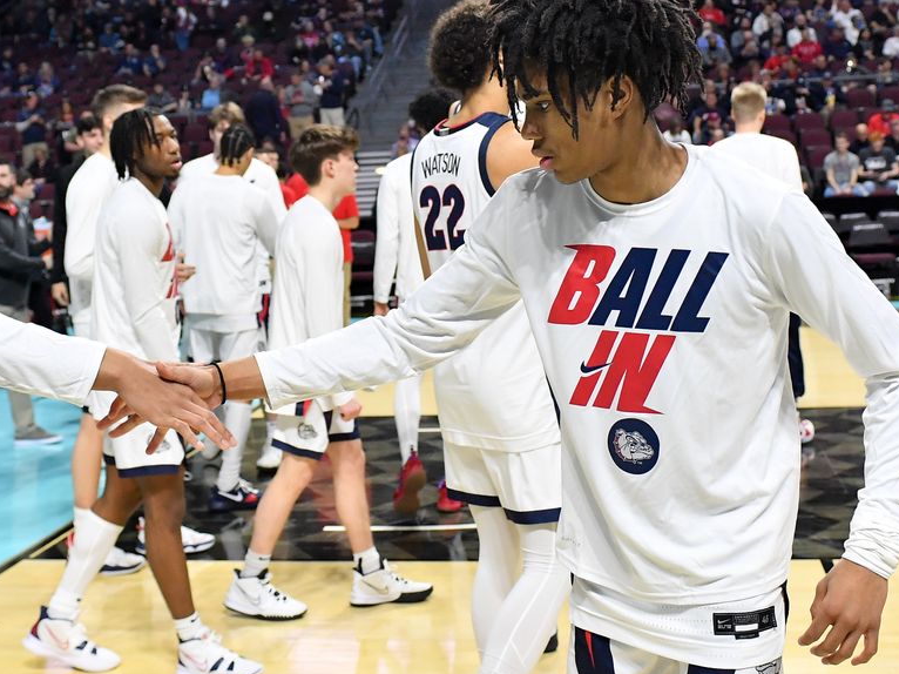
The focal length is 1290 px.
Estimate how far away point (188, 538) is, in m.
5.836
